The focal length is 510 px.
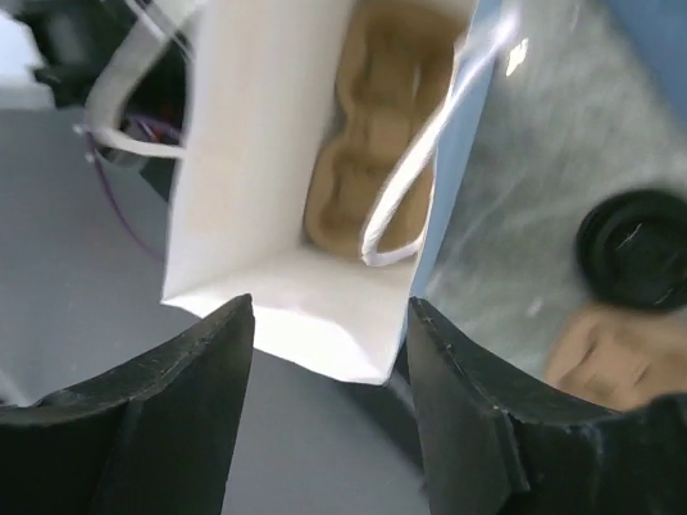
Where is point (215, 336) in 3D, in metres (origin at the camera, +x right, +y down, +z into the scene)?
(-0.028, 0.017, 0.112)

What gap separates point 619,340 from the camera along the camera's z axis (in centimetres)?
41.1

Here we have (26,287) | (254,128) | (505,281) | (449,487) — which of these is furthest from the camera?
(26,287)

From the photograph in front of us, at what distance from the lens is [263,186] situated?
0.333 m

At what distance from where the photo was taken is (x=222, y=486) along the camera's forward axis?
0.119m

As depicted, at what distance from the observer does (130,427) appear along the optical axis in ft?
0.226

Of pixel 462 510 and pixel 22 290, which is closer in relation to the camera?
pixel 462 510

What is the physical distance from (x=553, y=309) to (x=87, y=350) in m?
0.529

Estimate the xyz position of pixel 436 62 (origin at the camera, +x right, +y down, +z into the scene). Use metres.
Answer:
(0.080, -0.169, 0.432)

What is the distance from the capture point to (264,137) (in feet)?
1.048

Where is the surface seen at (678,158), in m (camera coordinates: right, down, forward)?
(0.270, -0.080, 0.398)

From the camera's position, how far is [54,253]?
60.3 cm

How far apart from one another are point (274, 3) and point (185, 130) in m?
0.249

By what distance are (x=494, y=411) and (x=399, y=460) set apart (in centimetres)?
48.2

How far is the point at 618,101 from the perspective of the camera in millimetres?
404

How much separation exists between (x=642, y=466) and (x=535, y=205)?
43.0 cm

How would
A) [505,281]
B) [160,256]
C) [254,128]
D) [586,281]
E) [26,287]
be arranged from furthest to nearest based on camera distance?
1. [26,287]
2. [160,256]
3. [505,281]
4. [586,281]
5. [254,128]

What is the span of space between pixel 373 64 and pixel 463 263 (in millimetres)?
194

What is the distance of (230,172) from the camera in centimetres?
29.2

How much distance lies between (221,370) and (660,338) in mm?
362

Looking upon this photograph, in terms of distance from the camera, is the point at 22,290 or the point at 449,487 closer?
the point at 449,487

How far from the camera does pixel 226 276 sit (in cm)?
31.0

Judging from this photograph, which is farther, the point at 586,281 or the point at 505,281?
the point at 505,281
